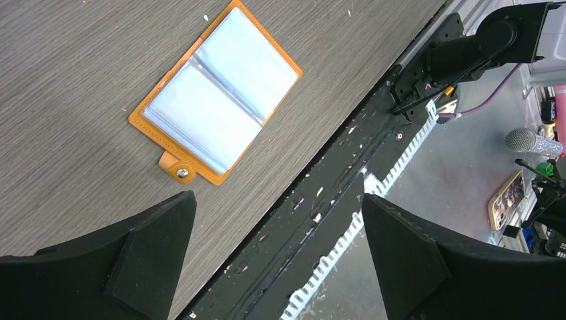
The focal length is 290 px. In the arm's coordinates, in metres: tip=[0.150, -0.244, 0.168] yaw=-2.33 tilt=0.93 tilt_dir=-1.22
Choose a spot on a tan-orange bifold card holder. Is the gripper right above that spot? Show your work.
Tan-orange bifold card holder: at (181, 163)
Spot straight below the gripper: (199, 169)
Error right in the image ≈ -0.017 m
Error up in the image ≈ 0.006 m
Image right, in the arm's axes = (cos(yaw), sin(yaw)) = (cos(-2.33), sin(-2.33)) = (-0.688, -0.725)
Image up, in the arm's axes = (-sin(yaw), cos(yaw)) = (0.725, -0.688)
Move = error right × image right + error up × image up = -0.017 × (-0.688, -0.725) + 0.006 × (0.725, -0.688) = (0.016, 0.008) m
Target = tip + move = (0.150, -0.244) + (0.016, 0.008) = (0.166, -0.236) m
Length of the move = √(0.016² + 0.008²) = 0.018 m
Lined up (within 0.02 m)? 0.018 < 0.02, so yes
